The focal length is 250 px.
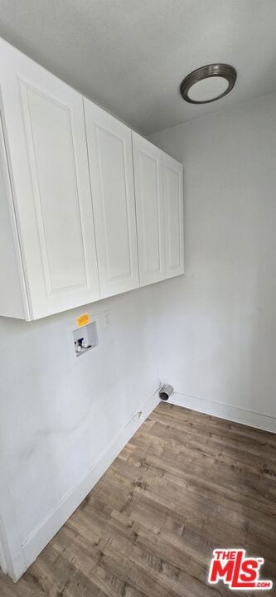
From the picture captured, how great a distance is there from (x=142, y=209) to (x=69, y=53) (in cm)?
80

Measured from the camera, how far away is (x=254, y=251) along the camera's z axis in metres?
1.84

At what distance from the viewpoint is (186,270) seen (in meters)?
2.17

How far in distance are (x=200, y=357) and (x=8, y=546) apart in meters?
1.73

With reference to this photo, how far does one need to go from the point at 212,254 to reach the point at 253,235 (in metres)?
0.33

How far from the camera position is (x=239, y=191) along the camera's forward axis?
71.7 inches

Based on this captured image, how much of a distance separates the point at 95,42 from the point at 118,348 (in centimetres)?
170

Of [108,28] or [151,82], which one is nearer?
[108,28]

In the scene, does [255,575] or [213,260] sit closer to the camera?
[255,575]

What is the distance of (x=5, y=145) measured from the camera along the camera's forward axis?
0.79m

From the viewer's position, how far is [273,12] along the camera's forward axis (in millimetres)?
1047

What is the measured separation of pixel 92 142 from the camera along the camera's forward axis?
1.12m

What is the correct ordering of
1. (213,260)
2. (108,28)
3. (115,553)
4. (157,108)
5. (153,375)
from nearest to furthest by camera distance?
(108,28)
(115,553)
(157,108)
(213,260)
(153,375)

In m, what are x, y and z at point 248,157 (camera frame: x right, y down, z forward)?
(0.79, -1.01, 1.76)

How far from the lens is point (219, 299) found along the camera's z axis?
2.06m

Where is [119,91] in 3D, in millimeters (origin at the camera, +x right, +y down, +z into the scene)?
(-109, -1237, 1472)

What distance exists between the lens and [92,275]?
3.82ft

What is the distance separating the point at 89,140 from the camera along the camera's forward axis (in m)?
1.11

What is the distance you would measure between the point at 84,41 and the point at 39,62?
0.96 feet

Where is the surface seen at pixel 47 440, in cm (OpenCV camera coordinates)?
(-48, 76, 132)

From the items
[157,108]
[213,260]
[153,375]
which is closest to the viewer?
[157,108]

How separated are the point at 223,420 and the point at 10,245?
221 centimetres
